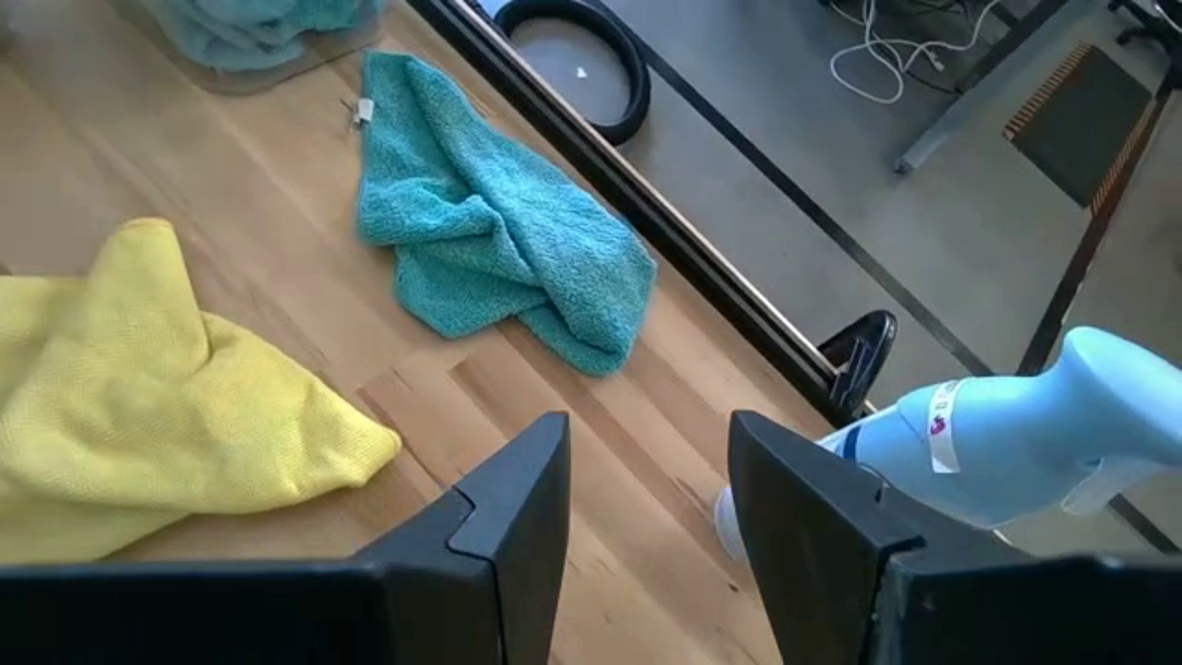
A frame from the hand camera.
At full length, the teal-blue microfiber towel @ [510, 246] measures close to 23.2 cm.
From the viewpoint of this photo, the teal-blue microfiber towel @ [510, 246] is 36.9 cm away.
In the real scene, the teal-blue microfiber towel @ [510, 246] and the yellow towel @ [170, 423] are separated by 19.6 cm, point to point.
Comparing the spray bottle with the yellow towel @ [170, 423], the nearer to the camera is the spray bottle.
